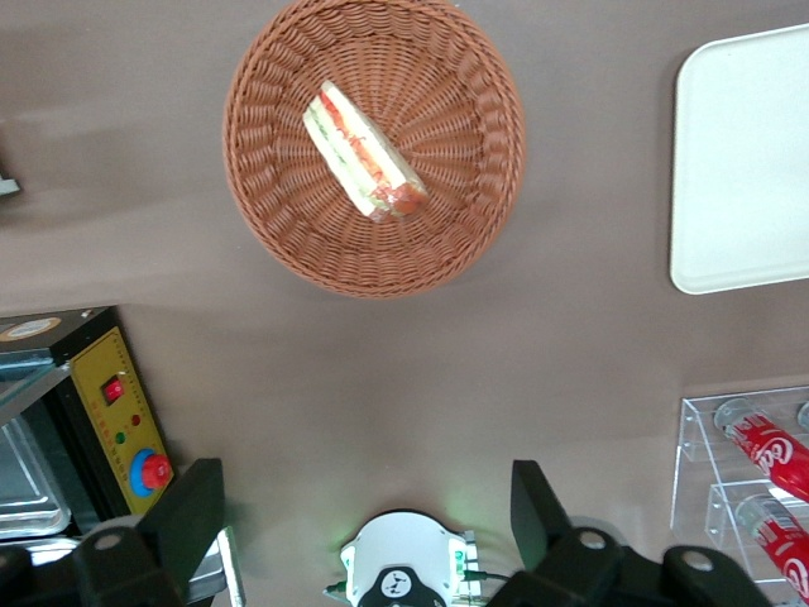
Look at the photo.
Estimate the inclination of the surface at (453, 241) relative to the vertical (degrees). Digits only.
32
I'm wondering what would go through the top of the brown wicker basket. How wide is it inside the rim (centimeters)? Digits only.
28
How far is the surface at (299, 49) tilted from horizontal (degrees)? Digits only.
63
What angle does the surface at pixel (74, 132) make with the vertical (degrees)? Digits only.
90
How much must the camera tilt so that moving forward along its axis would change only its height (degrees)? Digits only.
22
